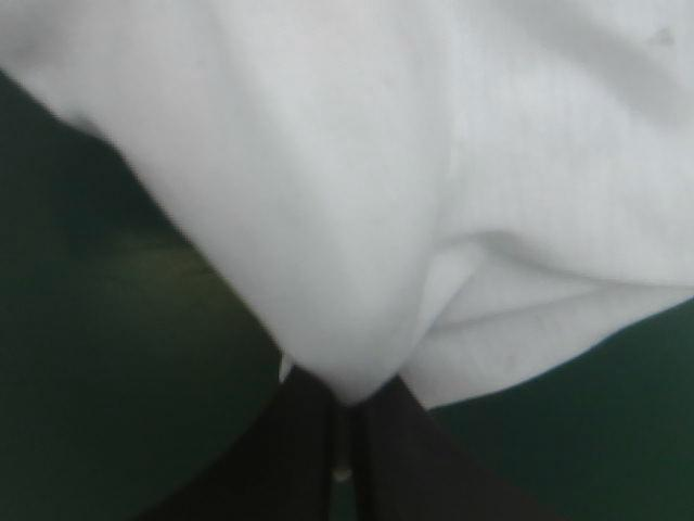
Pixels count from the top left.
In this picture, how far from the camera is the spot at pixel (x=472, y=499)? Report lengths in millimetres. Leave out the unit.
62
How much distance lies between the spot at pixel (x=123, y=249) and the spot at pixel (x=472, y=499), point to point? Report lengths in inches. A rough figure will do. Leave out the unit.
3
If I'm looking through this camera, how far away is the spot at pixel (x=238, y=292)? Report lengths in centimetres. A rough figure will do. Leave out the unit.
10
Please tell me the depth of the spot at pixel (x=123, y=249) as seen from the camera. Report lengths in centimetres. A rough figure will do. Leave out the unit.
9
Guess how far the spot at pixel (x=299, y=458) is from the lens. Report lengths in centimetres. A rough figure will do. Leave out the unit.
7
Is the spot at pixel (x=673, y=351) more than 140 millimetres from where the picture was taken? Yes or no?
No
